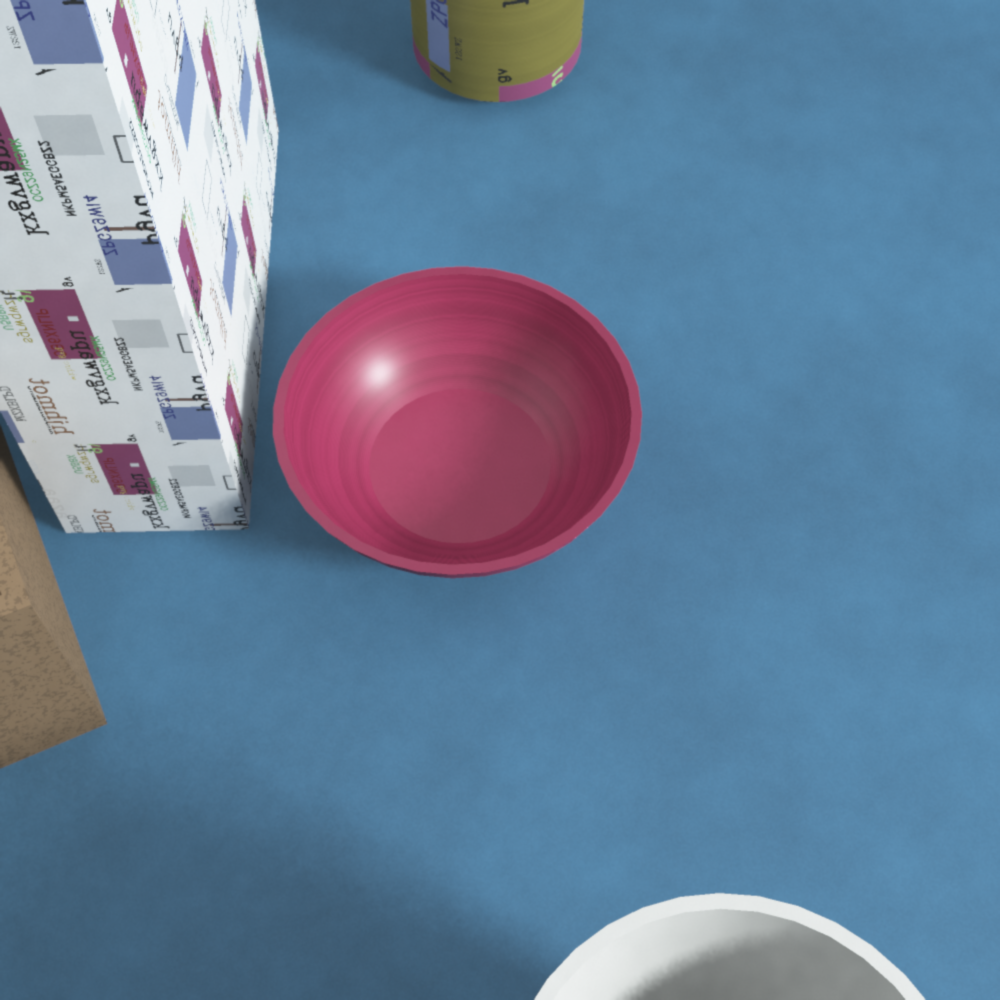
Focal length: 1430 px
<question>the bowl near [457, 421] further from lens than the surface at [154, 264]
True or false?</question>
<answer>True</answer>
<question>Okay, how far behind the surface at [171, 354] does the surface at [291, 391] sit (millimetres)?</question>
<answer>65</answer>
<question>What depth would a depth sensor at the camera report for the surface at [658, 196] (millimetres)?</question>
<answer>493</answer>
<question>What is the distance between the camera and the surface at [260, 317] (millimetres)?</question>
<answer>457</answer>
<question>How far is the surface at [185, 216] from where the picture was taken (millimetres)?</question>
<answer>343</answer>
